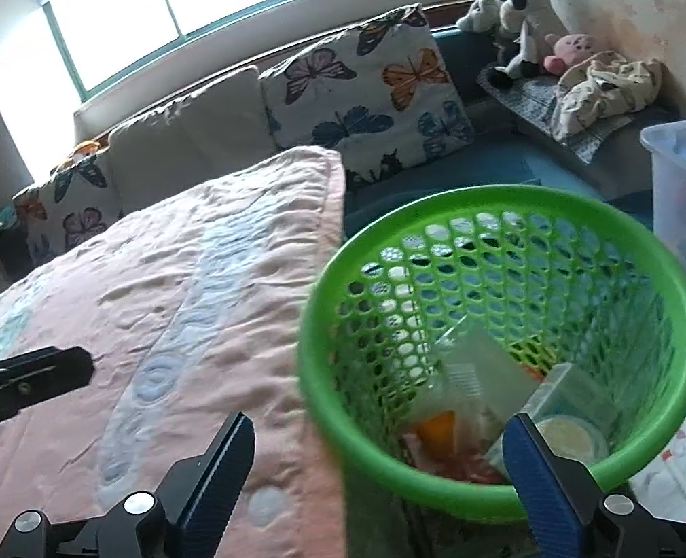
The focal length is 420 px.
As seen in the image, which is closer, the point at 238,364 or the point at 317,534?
the point at 317,534

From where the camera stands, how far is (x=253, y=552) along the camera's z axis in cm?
17.3

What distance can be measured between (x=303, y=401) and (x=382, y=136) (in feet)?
3.446

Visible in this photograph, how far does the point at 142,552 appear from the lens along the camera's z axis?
0.056m

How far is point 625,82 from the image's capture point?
66.6 cm

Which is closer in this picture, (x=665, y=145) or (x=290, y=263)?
(x=290, y=263)

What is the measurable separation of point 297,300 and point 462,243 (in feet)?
0.515

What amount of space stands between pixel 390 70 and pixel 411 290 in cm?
97.3

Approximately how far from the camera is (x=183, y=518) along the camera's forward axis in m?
0.069

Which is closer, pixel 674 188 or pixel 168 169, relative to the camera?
pixel 674 188

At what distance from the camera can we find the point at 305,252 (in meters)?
0.371

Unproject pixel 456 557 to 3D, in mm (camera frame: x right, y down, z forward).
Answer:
(106, 269, 330)

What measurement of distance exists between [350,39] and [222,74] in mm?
787

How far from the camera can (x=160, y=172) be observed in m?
1.225

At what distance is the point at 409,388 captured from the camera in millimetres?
405

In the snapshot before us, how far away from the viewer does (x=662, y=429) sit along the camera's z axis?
5.85 inches

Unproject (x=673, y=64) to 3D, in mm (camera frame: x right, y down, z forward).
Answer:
(697, -490, 607)

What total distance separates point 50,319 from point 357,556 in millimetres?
538

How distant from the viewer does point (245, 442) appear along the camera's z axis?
10.7cm

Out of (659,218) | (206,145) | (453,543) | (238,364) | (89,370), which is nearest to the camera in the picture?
(89,370)

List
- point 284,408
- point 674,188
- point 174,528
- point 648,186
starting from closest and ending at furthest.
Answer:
1. point 174,528
2. point 284,408
3. point 674,188
4. point 648,186

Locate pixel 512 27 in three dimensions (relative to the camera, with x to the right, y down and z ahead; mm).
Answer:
(477, -755, 1002)

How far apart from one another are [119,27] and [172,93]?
601 mm
